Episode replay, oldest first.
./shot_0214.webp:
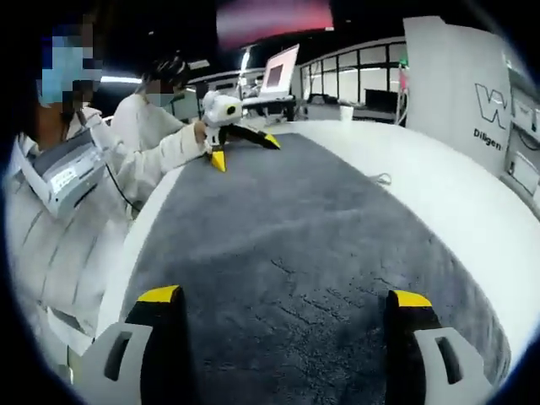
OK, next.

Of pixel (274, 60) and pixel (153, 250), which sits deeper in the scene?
Farther: pixel (274, 60)
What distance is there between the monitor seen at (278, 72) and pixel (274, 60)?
Close to 13.1 cm.
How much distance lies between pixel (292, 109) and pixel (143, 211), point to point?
Roughly 81.1 cm in a straight line.
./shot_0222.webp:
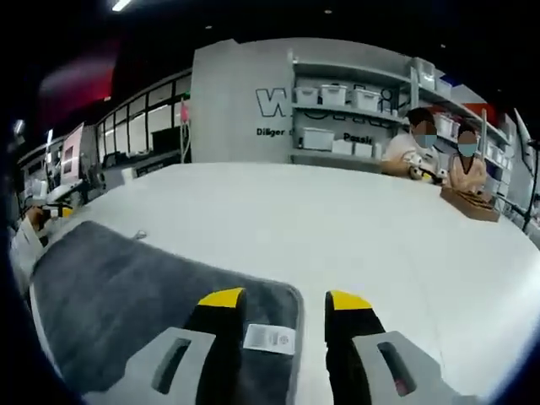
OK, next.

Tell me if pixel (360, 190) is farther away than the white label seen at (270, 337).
yes
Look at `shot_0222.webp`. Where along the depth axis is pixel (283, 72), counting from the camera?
I'd estimate 206.9 cm.
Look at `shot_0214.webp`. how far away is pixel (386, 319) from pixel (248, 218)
The distance is about 17.0 cm.
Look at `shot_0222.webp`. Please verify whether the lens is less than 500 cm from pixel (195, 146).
yes
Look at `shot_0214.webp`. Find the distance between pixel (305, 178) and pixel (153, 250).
Around 23.3 cm.
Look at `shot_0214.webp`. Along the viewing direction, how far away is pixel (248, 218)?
20.1 cm.
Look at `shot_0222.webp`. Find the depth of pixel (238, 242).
Its depth is about 30.8 cm.
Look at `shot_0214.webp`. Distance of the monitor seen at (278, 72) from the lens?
I'd estimate 64.1 cm.
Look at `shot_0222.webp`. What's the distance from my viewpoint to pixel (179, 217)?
Its depth is about 38.9 cm.
